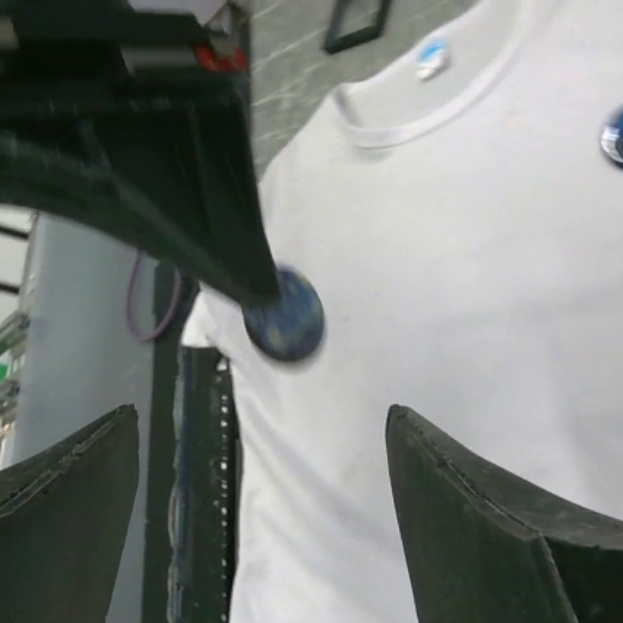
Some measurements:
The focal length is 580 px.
Relative to the end effector, the small light-blue label at (432, 56) falls on the right.
Along where the gripper points, the separation between its tips and the small light-blue label at (432, 56) is 39 cm.
